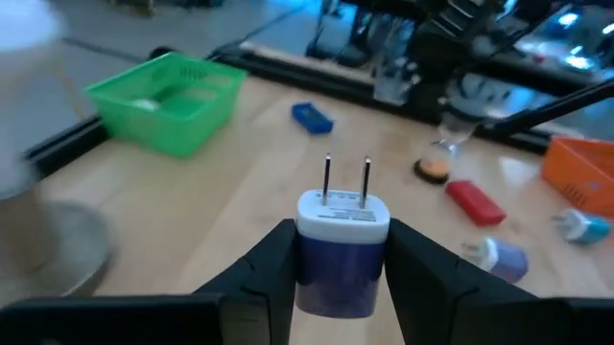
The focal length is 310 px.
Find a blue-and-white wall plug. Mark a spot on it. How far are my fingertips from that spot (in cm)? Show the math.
Where the fingertips would meet: pixel (338, 230), depth ≈ 11.0 cm
Blue-and-white wall plug: pixel (341, 259), depth ≈ 9.2 cm
Forward = object depth − fingertip depth = 9.2 − 11.0 = -1.8 cm
Right of the fingertips ≈ -0.1 cm
Down from the fingertips ≈ 0.5 cm
Straight-line distance = √(forward² + right² + down²) = √((-1.8)² + (-0.1)² + 0.5²) = 1.9 cm
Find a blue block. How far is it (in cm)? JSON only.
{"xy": [312, 118], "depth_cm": 43.7}
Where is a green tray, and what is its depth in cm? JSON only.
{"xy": [168, 100], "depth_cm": 41.1}
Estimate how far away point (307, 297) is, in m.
0.099
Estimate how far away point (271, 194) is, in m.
0.316
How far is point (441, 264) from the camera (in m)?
0.072
